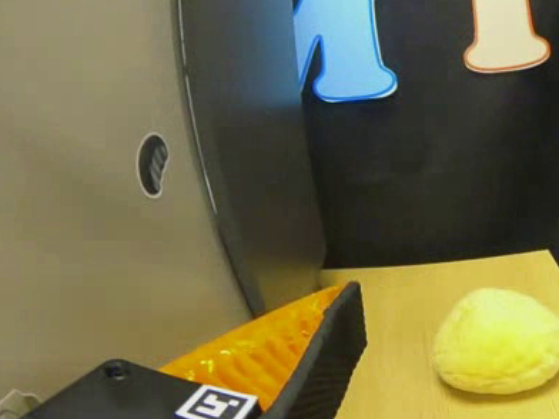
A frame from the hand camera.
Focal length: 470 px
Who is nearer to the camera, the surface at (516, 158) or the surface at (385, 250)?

the surface at (516, 158)

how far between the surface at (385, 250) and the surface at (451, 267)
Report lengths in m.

~0.142m

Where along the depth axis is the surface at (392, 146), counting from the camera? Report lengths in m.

~0.772m

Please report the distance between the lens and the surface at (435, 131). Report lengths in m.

~0.746m

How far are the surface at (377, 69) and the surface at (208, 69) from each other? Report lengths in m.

~0.447m

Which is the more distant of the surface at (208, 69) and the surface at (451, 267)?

the surface at (451, 267)

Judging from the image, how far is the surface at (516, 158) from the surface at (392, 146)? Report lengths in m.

~0.233m

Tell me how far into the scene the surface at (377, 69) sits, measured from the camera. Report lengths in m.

~0.702m

